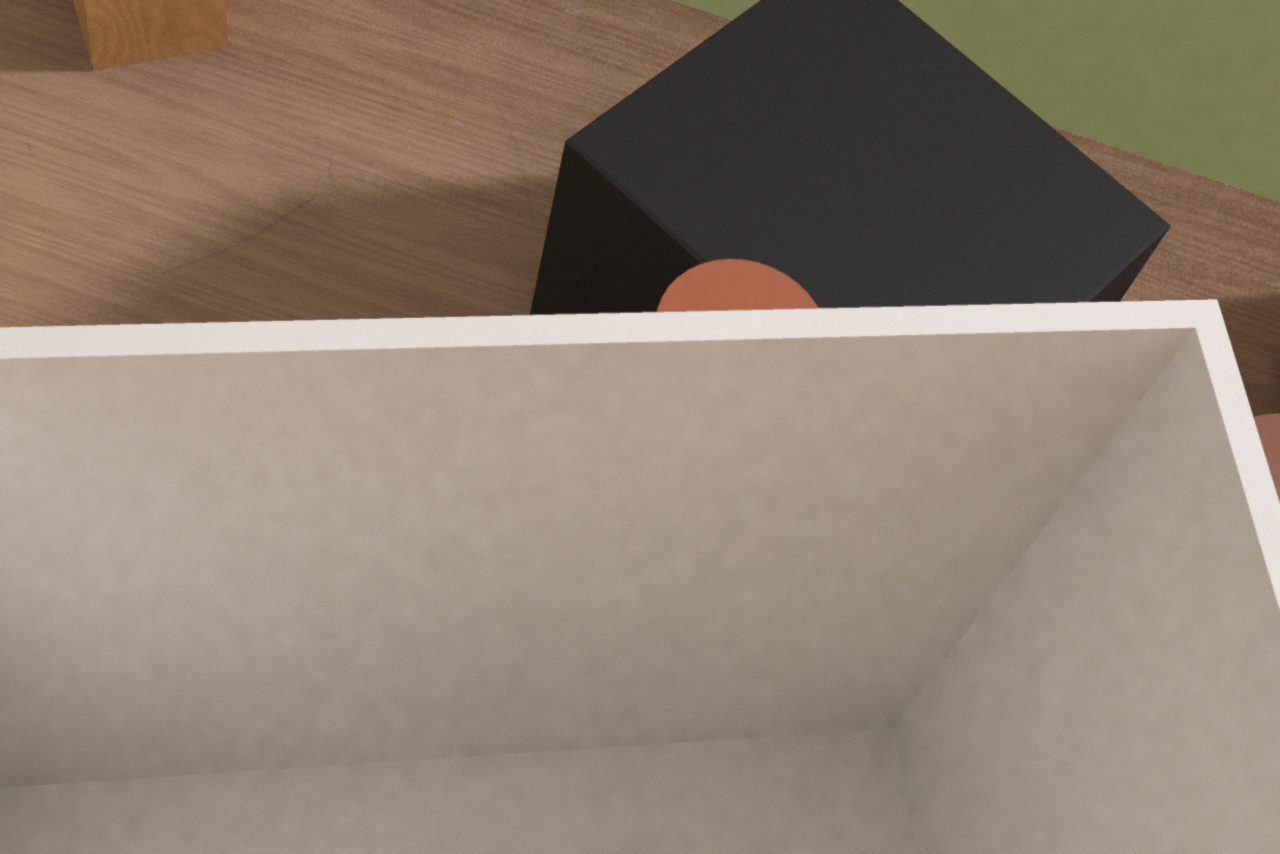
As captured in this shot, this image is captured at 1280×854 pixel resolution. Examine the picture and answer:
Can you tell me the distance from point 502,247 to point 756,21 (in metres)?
0.095

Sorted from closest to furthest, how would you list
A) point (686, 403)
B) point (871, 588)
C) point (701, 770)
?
point (686, 403) < point (871, 588) < point (701, 770)

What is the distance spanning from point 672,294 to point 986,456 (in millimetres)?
61

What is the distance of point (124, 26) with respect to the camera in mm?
480

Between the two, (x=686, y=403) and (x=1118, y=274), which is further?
(x=1118, y=274)

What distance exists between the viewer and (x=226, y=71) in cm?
49.7

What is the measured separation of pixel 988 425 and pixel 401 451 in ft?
0.300

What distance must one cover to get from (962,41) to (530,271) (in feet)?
1.473

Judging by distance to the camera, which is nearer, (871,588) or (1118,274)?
(871,588)

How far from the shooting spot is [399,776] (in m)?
0.412

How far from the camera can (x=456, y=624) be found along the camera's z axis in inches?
13.95

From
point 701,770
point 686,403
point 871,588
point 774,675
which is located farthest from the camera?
point 701,770

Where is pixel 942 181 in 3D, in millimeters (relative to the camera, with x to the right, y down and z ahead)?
(62, -50, 408)

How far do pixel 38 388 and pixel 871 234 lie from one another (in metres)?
0.187

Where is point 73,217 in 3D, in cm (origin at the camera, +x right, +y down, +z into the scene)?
(-13.4, -4.9, 46.9)

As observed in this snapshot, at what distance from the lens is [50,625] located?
0.333m

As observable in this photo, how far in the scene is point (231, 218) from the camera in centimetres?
47.6

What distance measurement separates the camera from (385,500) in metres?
0.308

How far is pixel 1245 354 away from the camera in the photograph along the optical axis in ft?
1.652

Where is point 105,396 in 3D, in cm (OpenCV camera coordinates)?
(-7.3, -0.4, 27.0)

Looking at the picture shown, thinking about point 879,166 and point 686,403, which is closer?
point 686,403

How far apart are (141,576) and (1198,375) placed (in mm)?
168

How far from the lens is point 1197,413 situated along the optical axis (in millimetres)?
292
